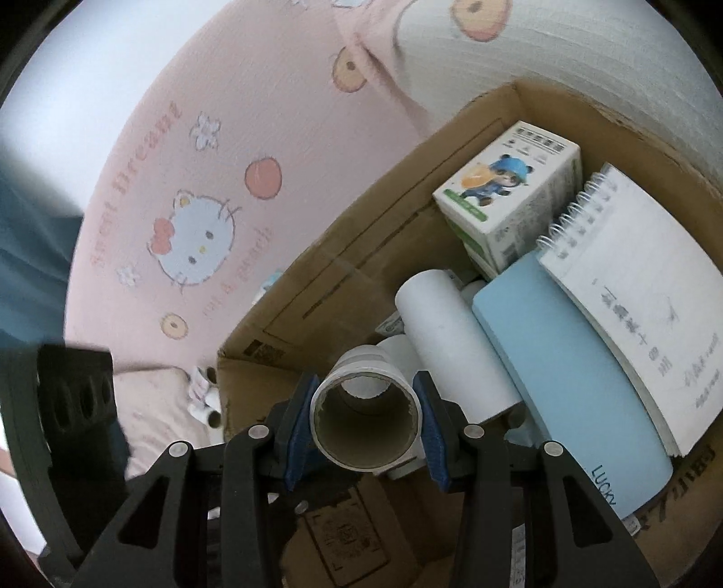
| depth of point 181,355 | 55 centimetres |
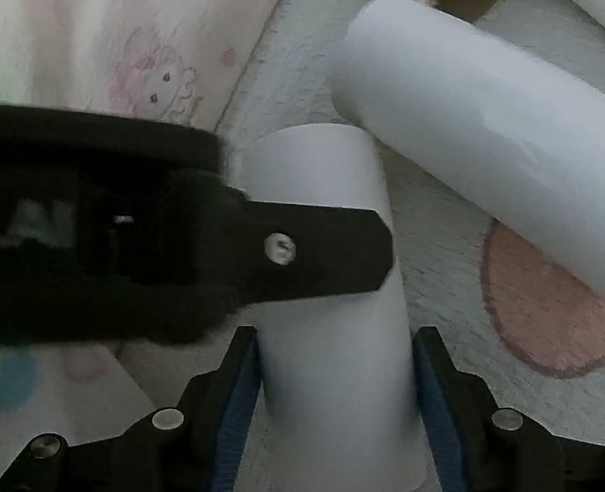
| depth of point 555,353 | 9 centimetres |
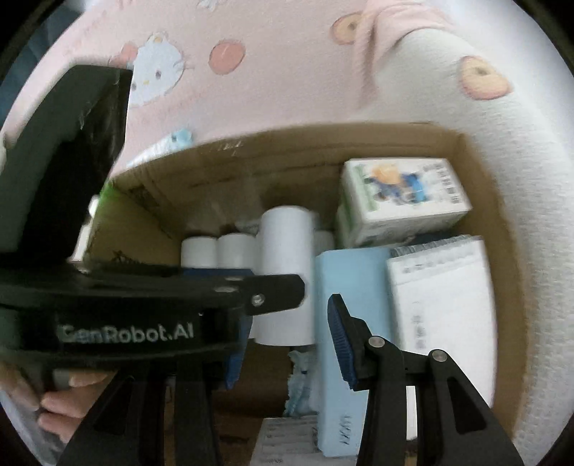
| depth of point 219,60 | 28 centimetres |
